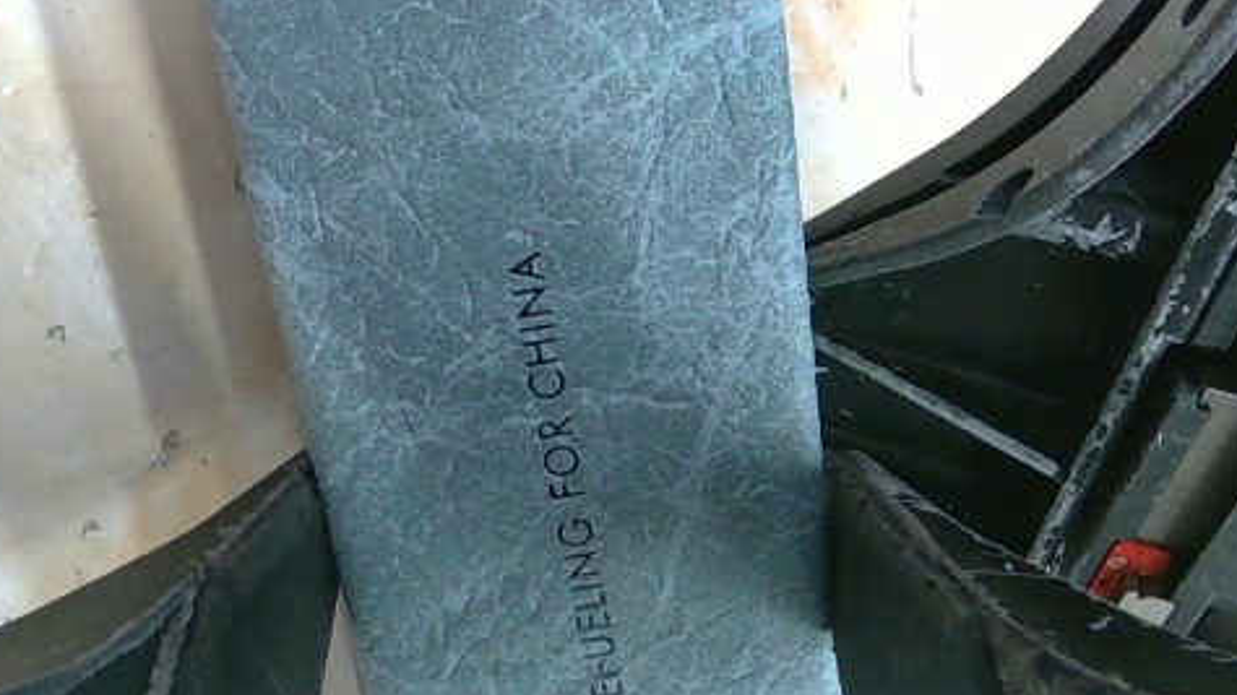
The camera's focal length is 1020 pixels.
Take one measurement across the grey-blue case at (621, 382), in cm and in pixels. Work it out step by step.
Physical size ≈ 6.4 cm
Edge pixels: (305, 427), (811, 355)
Size in the image = √((811 − 305)² + (427 − 355)²) = 511 px
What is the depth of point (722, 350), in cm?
12.8
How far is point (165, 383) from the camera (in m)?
0.146
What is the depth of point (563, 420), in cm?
12.9
